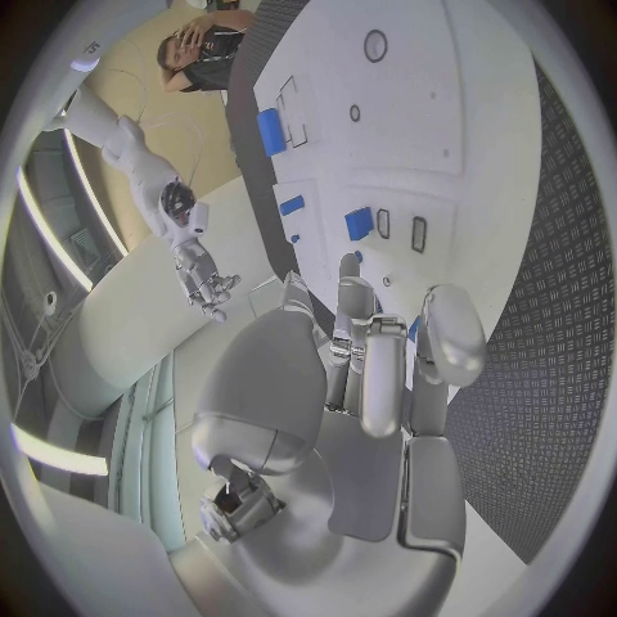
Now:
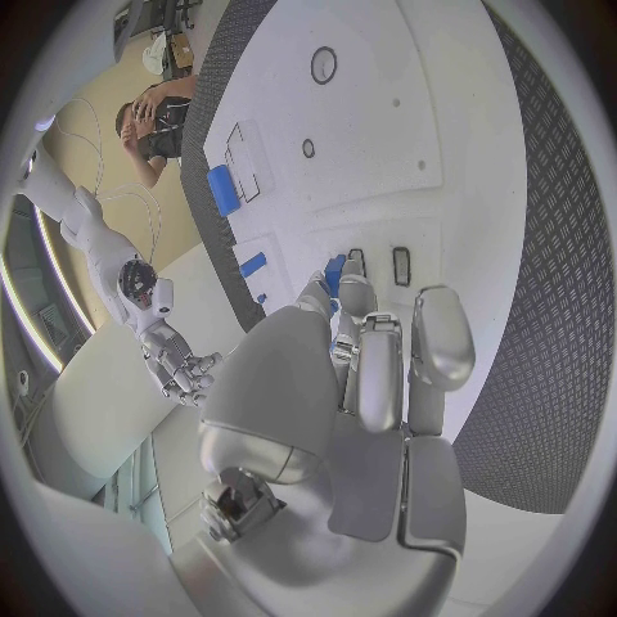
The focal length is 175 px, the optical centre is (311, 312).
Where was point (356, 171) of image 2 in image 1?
[392, 144]
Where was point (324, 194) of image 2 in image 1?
[363, 156]
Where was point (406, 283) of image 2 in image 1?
[421, 250]
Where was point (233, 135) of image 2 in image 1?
[287, 85]
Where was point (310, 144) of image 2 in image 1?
[357, 110]
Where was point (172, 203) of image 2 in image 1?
[214, 135]
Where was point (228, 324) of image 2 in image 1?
[256, 260]
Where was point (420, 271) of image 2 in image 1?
[434, 243]
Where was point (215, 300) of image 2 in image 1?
[247, 234]
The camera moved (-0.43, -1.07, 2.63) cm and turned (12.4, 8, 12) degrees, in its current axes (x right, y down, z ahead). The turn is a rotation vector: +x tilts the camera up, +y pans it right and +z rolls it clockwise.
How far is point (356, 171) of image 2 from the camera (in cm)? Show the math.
Match in image 1: (392, 144)
Lens distortion: too large to triangulate
Depth by eye ≈ 9.5 cm
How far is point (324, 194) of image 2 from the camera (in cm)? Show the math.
Match in image 1: (363, 156)
Lens distortion: too large to triangulate
Depth by eye ≈ 12.2 cm
